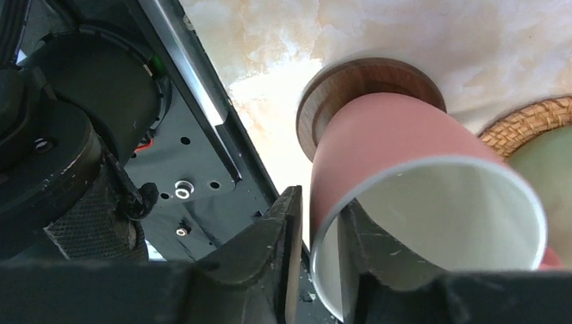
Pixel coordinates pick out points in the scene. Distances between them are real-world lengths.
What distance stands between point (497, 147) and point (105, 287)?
0.238 meters

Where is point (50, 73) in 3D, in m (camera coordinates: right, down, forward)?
(-0.096, -0.036, 0.158)

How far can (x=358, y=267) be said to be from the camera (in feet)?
0.239

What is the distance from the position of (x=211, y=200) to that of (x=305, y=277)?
121 millimetres

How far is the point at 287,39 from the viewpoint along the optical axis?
0.642ft

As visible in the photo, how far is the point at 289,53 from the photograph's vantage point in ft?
0.660

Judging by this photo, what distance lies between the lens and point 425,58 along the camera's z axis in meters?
0.193

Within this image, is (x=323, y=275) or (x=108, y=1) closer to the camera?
(x=323, y=275)

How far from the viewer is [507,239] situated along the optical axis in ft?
0.426

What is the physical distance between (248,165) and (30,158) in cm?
15.8

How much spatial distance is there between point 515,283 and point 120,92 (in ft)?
0.597

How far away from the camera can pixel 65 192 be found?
4.48 inches

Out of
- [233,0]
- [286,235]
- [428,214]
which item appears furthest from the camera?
[233,0]

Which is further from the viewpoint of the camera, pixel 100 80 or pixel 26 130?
pixel 100 80

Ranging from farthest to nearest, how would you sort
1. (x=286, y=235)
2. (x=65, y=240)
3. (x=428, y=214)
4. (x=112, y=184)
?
(x=428, y=214), (x=112, y=184), (x=65, y=240), (x=286, y=235)

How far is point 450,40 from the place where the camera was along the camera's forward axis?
7.28 inches

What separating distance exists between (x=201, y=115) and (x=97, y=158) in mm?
109

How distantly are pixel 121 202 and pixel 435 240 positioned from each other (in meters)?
0.128

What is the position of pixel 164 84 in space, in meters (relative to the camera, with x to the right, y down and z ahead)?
(-0.068, -0.044, 0.214)

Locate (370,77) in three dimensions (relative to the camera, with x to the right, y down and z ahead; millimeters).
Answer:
(46, -46, 196)

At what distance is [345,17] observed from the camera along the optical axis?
184 mm

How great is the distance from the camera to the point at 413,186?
17.5cm

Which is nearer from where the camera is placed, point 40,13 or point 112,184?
point 112,184
